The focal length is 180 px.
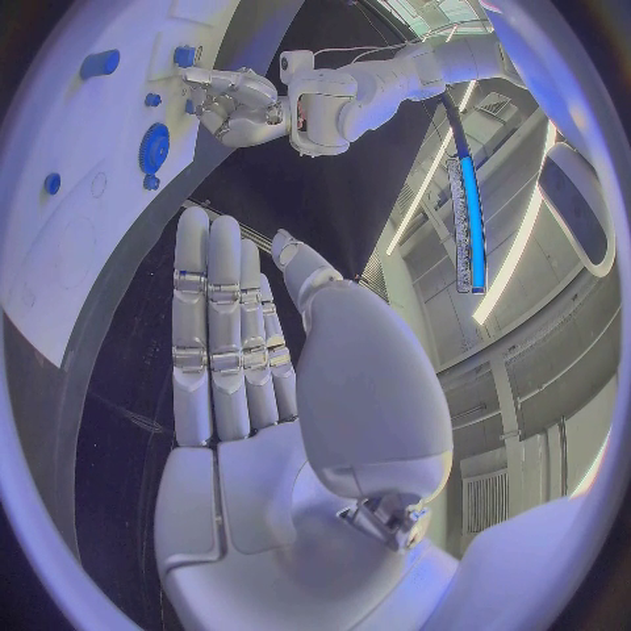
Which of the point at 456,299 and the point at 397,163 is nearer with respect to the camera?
the point at 397,163

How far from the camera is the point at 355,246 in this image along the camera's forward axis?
1.330 meters

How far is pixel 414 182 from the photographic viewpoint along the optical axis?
2.660 m

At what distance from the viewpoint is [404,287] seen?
240.8 centimetres

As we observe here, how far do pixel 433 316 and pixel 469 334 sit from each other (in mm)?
646

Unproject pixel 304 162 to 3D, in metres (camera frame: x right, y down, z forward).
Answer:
(-0.035, -0.748, 0.935)

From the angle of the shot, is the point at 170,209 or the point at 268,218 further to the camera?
the point at 268,218

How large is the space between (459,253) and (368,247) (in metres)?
0.974

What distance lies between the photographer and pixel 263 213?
102.8cm

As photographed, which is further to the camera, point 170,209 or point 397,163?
point 397,163

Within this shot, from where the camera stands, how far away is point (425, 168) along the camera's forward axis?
255.2 cm

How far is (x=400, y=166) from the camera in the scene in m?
1.058

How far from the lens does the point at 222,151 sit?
454mm

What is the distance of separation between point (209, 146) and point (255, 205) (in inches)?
26.94

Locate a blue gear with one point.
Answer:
(154,146)

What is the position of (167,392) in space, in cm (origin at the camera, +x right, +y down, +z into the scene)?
(-60.2, 26.3, 57.8)

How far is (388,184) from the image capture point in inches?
44.13

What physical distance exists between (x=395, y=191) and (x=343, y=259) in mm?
608
